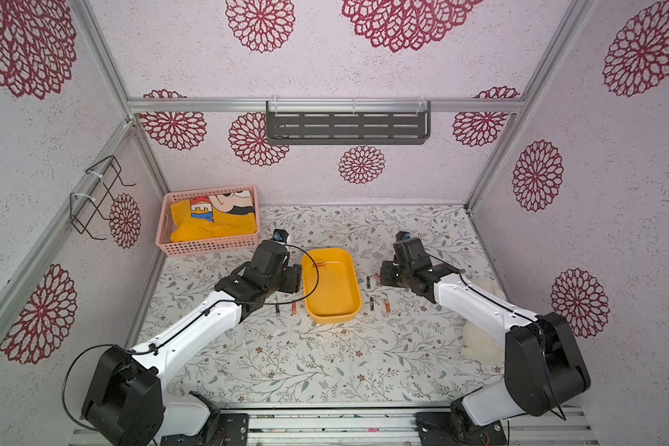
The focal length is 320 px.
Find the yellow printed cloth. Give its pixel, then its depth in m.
(231, 211), 1.131 m
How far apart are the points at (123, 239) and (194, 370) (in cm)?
45.5
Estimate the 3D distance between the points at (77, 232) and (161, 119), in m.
0.46
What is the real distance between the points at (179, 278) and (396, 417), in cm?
75.9
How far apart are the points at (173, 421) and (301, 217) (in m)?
0.81
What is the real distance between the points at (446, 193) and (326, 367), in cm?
82.8
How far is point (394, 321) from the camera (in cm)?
94.1
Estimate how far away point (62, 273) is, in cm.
72.4
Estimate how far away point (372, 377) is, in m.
0.84
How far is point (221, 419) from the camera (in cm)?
76.9
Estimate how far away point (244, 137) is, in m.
1.06
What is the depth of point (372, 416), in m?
0.79
